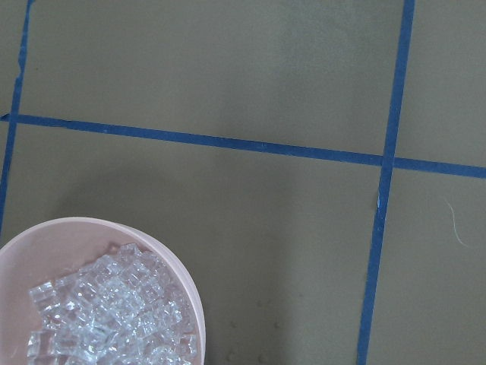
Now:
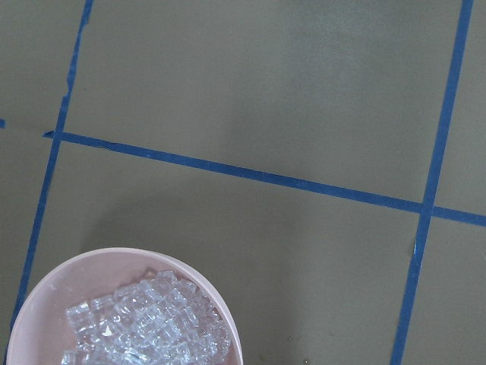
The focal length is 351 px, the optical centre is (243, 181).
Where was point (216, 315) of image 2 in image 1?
[180, 285]
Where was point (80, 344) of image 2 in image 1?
[46, 323]
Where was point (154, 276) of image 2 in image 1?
[118, 250]
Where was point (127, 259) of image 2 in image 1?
[84, 233]
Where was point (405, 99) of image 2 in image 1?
[360, 51]
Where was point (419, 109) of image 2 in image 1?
[374, 60]
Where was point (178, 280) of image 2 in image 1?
[142, 253]
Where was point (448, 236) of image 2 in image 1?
[411, 186]
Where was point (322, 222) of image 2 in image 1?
[284, 183]
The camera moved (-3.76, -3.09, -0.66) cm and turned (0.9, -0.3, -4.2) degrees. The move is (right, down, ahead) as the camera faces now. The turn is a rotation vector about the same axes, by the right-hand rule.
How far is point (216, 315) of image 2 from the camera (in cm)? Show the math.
In image 1: (180, 285)
Lens distortion: small
Without the rotation = (180, 285) rotated by (-0.9, 0.3, 4.2) degrees = (174, 286)
Shift in x = 174 - 216 = -42 px
Pixels from centre = 174 - 243 = -69 px
Depth = (focal length * move right - pixels from centre * move ahead) / shift = (351 * (-3.76) - (-69) * (-0.66)) / (-42) = (-1319.76 - 45.54) / (-42) = -1365.3 / (-42) = 32.5 cm
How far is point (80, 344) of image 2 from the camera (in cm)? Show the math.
In image 1: (46, 323)
Lens distortion: small
Without the rotation = (46, 323) rotated by (-0.9, 0.3, 4.2) degrees = (37, 314)
Shift in x = 37 - 80 = -43 px
Pixels from centre = 37 - 243 = -206 px
Depth = (focal length * move right - pixels from centre * move ahead) / shift = (351 * (-3.76) - (-206) * (-0.66)) / (-43) = (-1319.76 - 135.96) / (-43) = -1455.72 / (-43) = 33.9 cm
